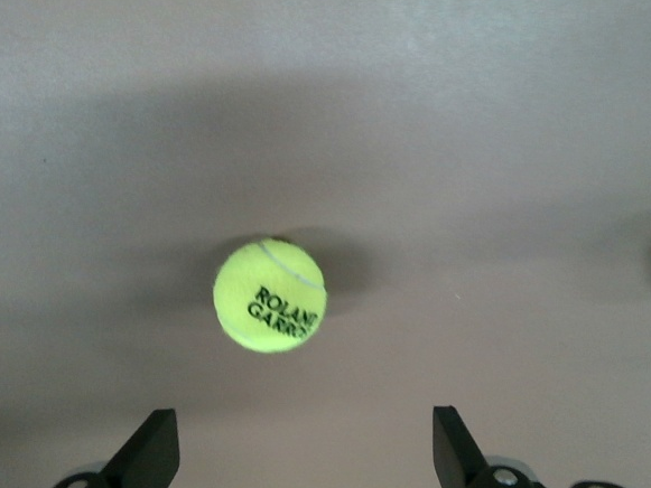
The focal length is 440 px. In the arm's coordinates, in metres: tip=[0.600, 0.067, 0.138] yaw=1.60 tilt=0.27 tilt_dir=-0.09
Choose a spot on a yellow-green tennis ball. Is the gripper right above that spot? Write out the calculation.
Yellow-green tennis ball: at (269, 296)
Going straight down, the gripper lands at: (319, 296)
Offset right in the picture ~ -0.027 m
Offset up in the picture ~ 0.009 m
Picture right, in the arm's axes = (cos(yaw), sin(yaw)) = (cos(1.60), sin(1.60)) = (-0.029, 1.000)
Picture up, in the arm's axes = (-sin(yaw), cos(yaw)) = (-1.000, -0.029)
Move = offset right * picture right + offset up * picture up = -0.027 * (-0.029, 1.000) + 0.009 * (-1.000, -0.029) = (-0.008, -0.027) m
Goal = tip + move = (0.600, 0.067) + (-0.008, -0.027) = (0.592, 0.040) m
Length of the move = sqrt((-0.008)**2 + (-0.027)**2) = 0.028 m
Lined up (within 0.02 m)? 0.028 >= 0.02, so no
